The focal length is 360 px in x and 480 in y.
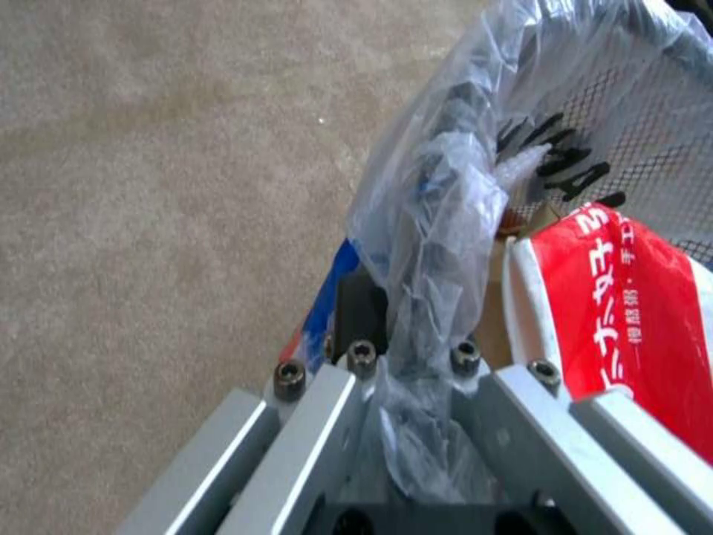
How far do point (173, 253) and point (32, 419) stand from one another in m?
0.193

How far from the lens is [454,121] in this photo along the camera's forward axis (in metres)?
0.105

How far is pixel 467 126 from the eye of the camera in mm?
104

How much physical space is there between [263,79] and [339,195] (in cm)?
23.2

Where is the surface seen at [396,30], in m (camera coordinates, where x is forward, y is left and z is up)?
(0.910, -0.099, 0.440)

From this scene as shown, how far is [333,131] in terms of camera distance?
68.0cm

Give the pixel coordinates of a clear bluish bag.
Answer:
[445, 216]

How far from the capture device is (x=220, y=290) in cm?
48.2

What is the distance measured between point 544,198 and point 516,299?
81mm

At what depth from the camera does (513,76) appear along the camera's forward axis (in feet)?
0.388

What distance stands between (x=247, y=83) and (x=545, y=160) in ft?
1.995

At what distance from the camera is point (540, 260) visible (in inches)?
4.72

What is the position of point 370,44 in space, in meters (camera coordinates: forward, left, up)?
(0.849, -0.034, 0.386)

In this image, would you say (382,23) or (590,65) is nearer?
(590,65)

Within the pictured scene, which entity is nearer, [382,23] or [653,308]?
[653,308]

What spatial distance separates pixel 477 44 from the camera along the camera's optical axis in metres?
0.113

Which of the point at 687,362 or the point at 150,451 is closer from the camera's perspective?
the point at 687,362

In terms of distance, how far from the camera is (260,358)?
460mm
